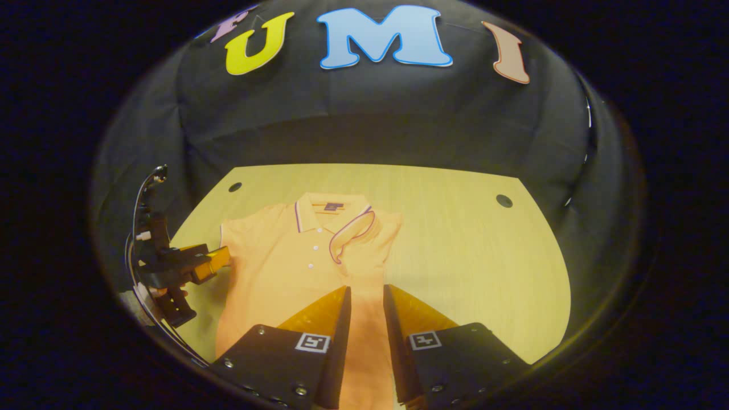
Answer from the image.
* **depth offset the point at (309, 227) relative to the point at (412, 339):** 31.8cm
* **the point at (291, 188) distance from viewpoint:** 51.2cm
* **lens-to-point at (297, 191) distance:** 50.2cm
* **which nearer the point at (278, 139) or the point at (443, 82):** the point at (443, 82)
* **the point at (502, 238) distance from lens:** 32.4cm
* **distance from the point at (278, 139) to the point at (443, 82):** 58.2cm
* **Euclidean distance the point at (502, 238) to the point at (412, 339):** 38.7cm
